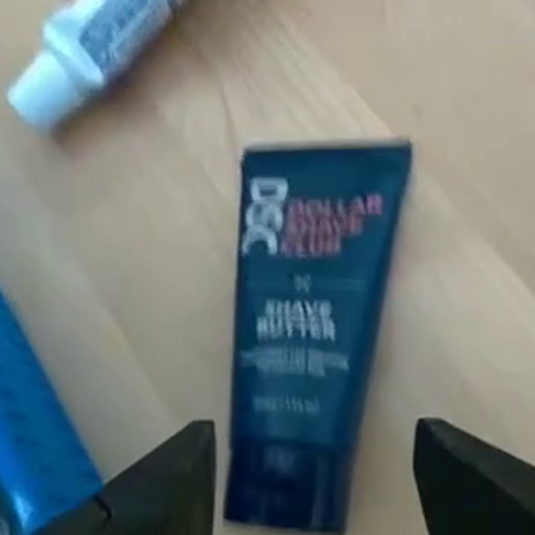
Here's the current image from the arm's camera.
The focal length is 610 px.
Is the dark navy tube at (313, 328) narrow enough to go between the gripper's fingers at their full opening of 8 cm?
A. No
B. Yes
B. Yes
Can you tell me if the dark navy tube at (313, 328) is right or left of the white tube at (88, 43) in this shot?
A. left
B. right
B. right
